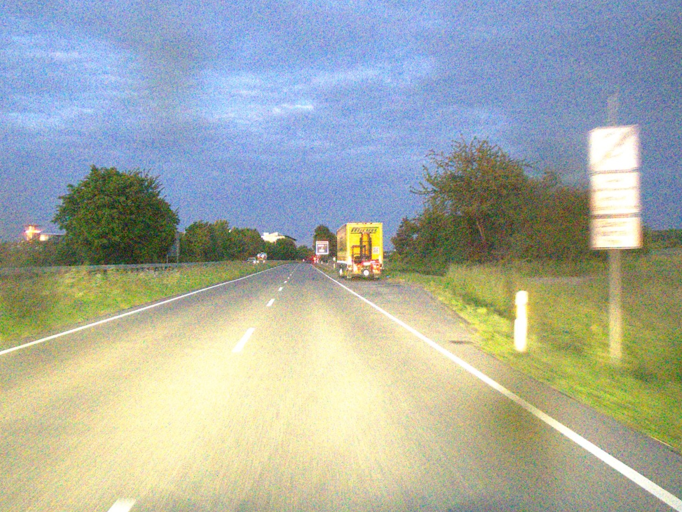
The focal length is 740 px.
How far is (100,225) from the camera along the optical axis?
76.0 m

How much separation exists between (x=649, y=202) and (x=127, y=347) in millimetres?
8481

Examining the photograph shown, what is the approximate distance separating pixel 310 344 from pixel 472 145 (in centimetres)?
4518

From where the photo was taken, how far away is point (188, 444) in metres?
6.26

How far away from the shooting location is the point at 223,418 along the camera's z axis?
7239mm

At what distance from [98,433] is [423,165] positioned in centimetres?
5214

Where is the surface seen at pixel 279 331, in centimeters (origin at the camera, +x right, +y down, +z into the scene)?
(-132, 155, 1596)

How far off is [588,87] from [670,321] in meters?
3.61

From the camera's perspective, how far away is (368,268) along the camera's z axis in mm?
52155

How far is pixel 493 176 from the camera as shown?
54.2 meters

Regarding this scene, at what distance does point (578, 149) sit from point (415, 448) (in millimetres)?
6416

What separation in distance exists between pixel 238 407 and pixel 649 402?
4.43 m

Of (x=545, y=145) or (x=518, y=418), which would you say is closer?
(x=518, y=418)

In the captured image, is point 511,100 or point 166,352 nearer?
point 511,100

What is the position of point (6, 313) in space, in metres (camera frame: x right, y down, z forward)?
(-6.73, 1.10, 14.78)

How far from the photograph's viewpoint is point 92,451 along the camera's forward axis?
593cm

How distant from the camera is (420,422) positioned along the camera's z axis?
23.6 feet

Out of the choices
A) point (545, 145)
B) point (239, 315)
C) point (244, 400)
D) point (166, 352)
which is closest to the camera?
point (244, 400)

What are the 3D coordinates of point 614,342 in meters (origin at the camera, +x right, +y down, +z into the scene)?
(4.07, 1.23, 11.16)

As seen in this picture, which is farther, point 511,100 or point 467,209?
point 467,209

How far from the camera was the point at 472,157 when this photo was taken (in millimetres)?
56495

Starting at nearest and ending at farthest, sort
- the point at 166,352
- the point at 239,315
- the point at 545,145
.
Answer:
1. the point at 545,145
2. the point at 166,352
3. the point at 239,315

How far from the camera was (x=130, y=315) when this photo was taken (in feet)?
64.6
